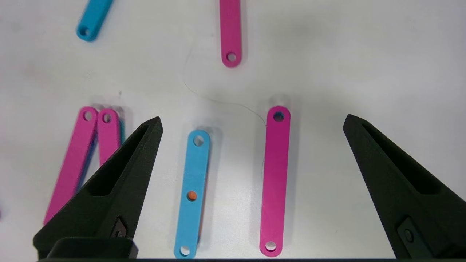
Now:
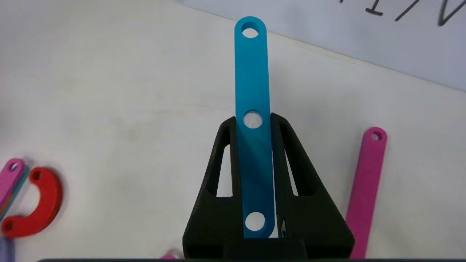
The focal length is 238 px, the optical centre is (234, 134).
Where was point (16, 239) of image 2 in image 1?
out of view
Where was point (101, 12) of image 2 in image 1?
out of view
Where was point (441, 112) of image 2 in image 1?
out of view
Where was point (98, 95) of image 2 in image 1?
out of view
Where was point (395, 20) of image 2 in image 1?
out of view
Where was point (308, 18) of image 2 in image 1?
out of view
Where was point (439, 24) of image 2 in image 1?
out of view
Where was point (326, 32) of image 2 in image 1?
out of view
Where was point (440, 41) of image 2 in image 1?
out of view
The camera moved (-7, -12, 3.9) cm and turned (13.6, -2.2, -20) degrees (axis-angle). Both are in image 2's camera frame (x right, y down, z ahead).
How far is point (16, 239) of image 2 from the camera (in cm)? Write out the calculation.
In image 1: out of view, so can't triangulate
Depth by eye ≈ 22.4 cm
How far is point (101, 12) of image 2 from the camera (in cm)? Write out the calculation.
In image 1: out of view, so can't triangulate
Depth by eye ≈ 29.1 cm
